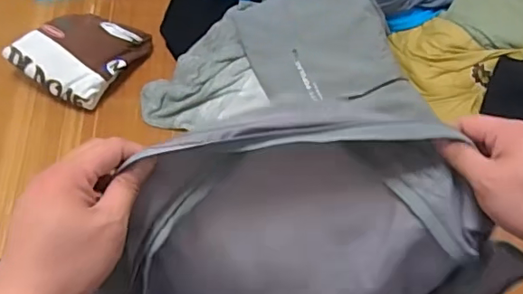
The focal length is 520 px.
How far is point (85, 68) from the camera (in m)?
1.215
